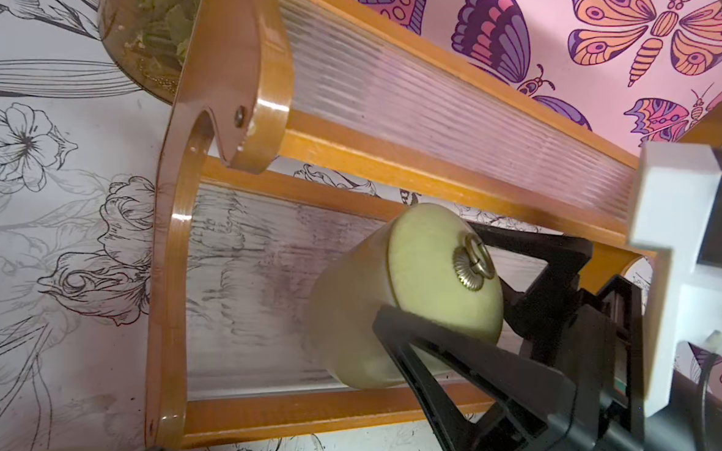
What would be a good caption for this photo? A black gripper reaches around a pale yellow-green container at a wood-framed rack with ribbed clear panels.
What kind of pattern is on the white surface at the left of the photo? Line-drawn flowers
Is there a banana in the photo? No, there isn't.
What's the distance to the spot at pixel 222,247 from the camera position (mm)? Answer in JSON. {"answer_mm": 299}
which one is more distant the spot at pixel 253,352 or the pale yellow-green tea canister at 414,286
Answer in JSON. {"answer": "spot at pixel 253,352"}
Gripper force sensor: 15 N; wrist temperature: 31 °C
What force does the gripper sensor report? The gripper force sensor reports 15 N.
